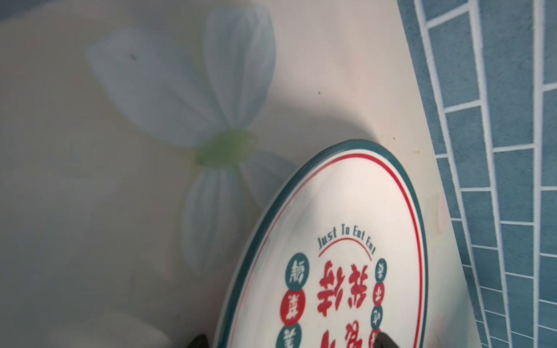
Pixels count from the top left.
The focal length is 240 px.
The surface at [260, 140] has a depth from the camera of twelve centimetres.
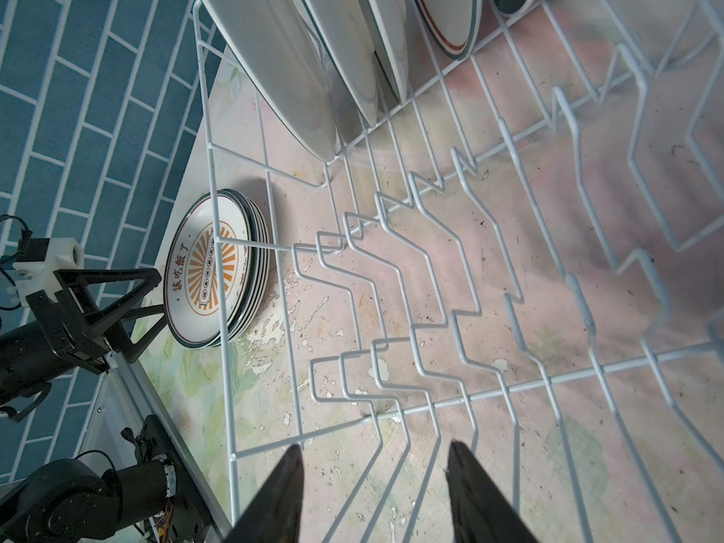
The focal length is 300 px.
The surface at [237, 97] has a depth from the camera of forty-eight centimetres.
